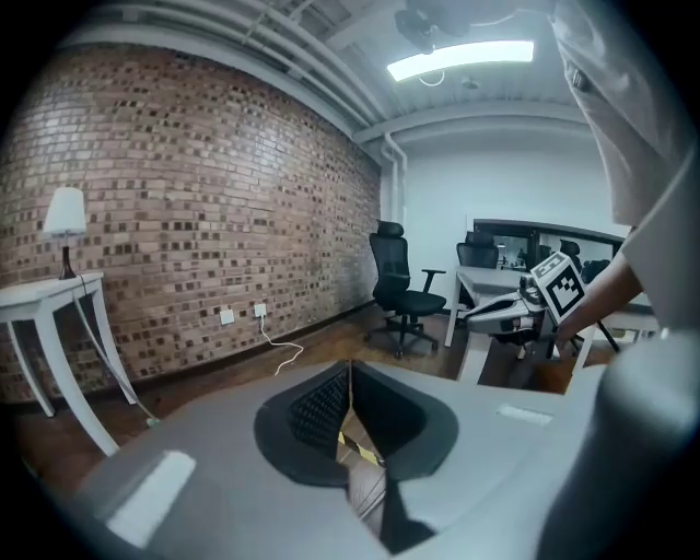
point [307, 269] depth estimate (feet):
5.1
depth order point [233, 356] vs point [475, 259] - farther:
point [475, 259]
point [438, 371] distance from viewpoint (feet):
3.4
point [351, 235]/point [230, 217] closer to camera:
point [230, 217]
